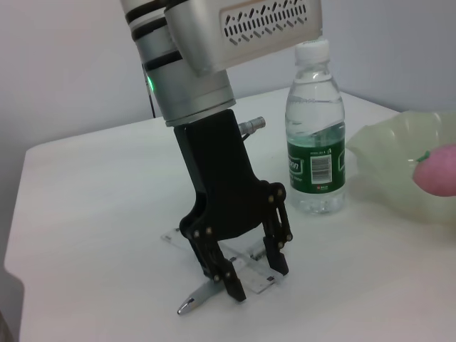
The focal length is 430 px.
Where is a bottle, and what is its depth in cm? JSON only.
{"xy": [315, 160], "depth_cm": 43.0}
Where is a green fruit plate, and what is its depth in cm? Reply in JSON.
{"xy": [381, 152], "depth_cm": 51.0}
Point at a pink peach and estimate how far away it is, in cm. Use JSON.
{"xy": [438, 170], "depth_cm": 42.3}
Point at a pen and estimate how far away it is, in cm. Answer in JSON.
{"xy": [194, 303], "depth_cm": 35.4}
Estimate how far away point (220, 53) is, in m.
0.244
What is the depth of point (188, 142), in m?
0.289
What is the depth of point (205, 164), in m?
0.295
